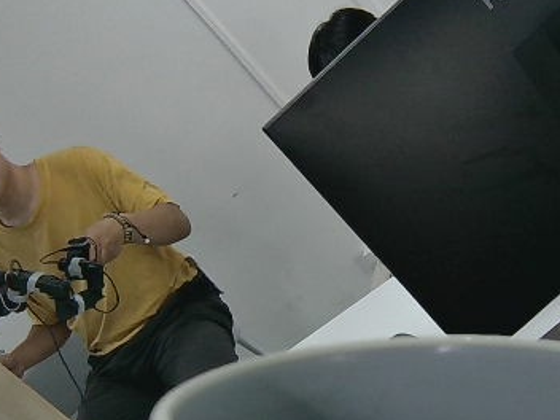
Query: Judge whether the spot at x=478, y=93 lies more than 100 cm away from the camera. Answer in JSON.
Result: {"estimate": false}
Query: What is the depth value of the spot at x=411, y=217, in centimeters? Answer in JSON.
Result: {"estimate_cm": 65.8}
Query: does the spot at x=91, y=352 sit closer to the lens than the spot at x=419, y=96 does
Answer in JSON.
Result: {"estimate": false}
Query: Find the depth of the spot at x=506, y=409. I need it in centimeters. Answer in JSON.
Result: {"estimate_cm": 15.6}
